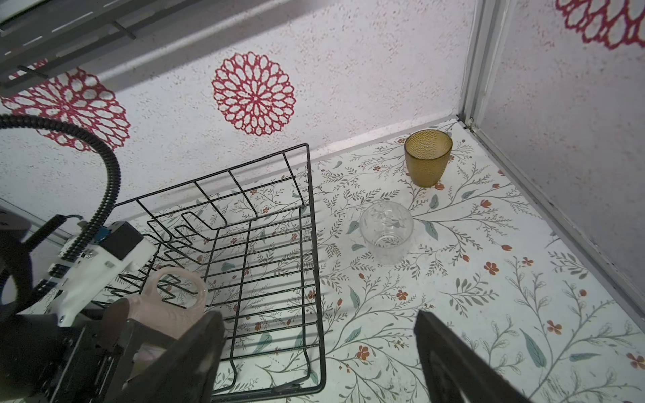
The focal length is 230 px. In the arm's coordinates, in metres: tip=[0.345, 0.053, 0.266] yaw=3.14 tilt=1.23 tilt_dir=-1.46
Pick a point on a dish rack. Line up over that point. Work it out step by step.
Dish rack: at (238, 235)
Spot straight below the gripper: (381, 383)
Gap right in the picture ≈ -0.256 m
Gap up in the picture ≈ 0.243 m
Picture right, in the arm's axes = (cos(yaw), sin(yaw)) = (cos(3.14), sin(3.14)) = (-1.000, 0.002)
Picture up, in the arm's axes = (-sin(yaw), cos(yaw)) = (-0.002, -1.000)
Move = gap right · picture right + gap up · picture up = -0.256 · (-1.000, 0.002) + 0.243 · (-0.002, -1.000) = (0.256, -0.244) m
Goal = tip + move = (0.345, 0.053) + (0.256, -0.244) = (0.601, -0.191) m
Length of the move = √(0.256² + (-0.244)²) = 0.354 m
Lined up to begin with (within 0.02 m)? 0.354 ≥ 0.02, so no
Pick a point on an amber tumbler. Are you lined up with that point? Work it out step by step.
Amber tumbler: at (428, 144)
Spot straight below the gripper: (381, 383)
Gap right in the picture ≈ 0.152 m
Gap up in the picture ≈ 0.317 m
Picture right, in the arm's axes = (cos(yaw), sin(yaw)) = (cos(3.14), sin(3.14)) = (-1.000, 0.002)
Picture up, in the arm's axes = (-sin(yaw), cos(yaw)) = (-0.002, -1.000)
Move = gap right · picture right + gap up · picture up = 0.152 · (-1.000, 0.002) + 0.317 · (-0.002, -1.000) = (-0.153, -0.317) m
Goal = tip + move = (0.345, 0.053) + (-0.153, -0.317) = (0.192, -0.264) m
Length of the move = √((-0.153)² + (-0.317)²) = 0.352 m
Lined up (within 0.02 m)? 0.352 ≥ 0.02, so no
